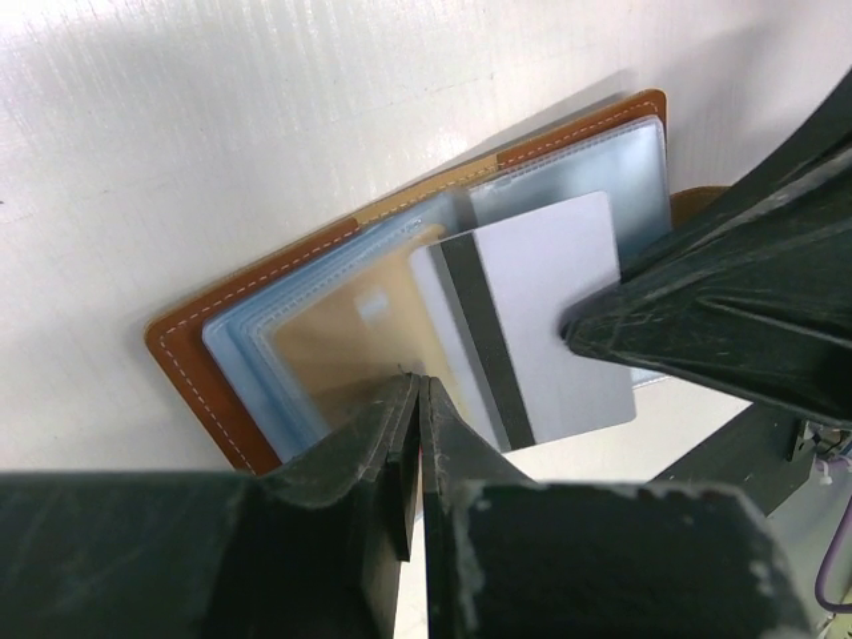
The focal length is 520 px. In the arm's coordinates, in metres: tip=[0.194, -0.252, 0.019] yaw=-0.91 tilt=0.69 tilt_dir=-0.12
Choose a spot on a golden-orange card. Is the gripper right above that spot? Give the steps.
Golden-orange card: pixel (353, 333)
Where the gripper would land: (394, 360)
Offset right in the picture ≈ -0.016 m
Offset up in the picture ≈ 0.016 m
Picture right, in the arm's axes = (cos(yaw), sin(yaw)) = (cos(-0.91), sin(-0.91)) = (0.614, -0.790)
Picture up, in the arm's axes = (-sin(yaw), cos(yaw)) = (0.790, 0.614)
Move = offset right · picture right + offset up · picture up = -0.016 · (0.614, -0.790) + 0.016 · (0.790, 0.614) = (0.003, 0.022) m
Target = tip + move = (0.194, -0.252) + (0.003, 0.022) = (0.197, -0.230) m
Length of the move = √(0.003² + 0.022²) = 0.022 m
Lined up (within 0.02 m)? 0.022 ≥ 0.02, so no
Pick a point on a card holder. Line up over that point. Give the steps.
Card holder: pixel (286, 313)
Where the gripper would land: (394, 360)
Offset right in the picture ≈ -0.033 m
Offset up in the picture ≈ 0.026 m
Picture right, in the arm's axes = (cos(yaw), sin(yaw)) = (cos(-0.91), sin(-0.91)) = (0.614, -0.790)
Picture up, in the arm's axes = (-sin(yaw), cos(yaw)) = (0.790, 0.614)
Move = offset right · picture right + offset up · picture up = -0.033 · (0.614, -0.790) + 0.026 · (0.790, 0.614) = (0.000, 0.042) m
Target = tip + move = (0.194, -0.252) + (0.000, 0.042) = (0.194, -0.210) m
Length of the move = √(0.000² + 0.042²) = 0.042 m
Lined up to begin with (within 0.02 m)? 0.042 ≥ 0.02, so no
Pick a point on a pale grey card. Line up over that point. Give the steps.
Pale grey card: pixel (546, 320)
Where the gripper would land: (394, 360)
Offset right in the picture ≈ 0.039 m
Offset up in the picture ≈ 0.014 m
Picture right, in the arm's axes = (cos(yaw), sin(yaw)) = (cos(-0.91), sin(-0.91)) = (0.614, -0.790)
Picture up, in the arm's axes = (-sin(yaw), cos(yaw)) = (0.790, 0.614)
Move = offset right · picture right + offset up · picture up = 0.039 · (0.614, -0.790) + 0.014 · (0.790, 0.614) = (0.035, -0.022) m
Target = tip + move = (0.194, -0.252) + (0.035, -0.022) = (0.229, -0.274) m
Length of the move = √(0.035² + (-0.022)²) = 0.041 m
Lined up to begin with (within 0.02 m)? 0.041 ≥ 0.02, so no
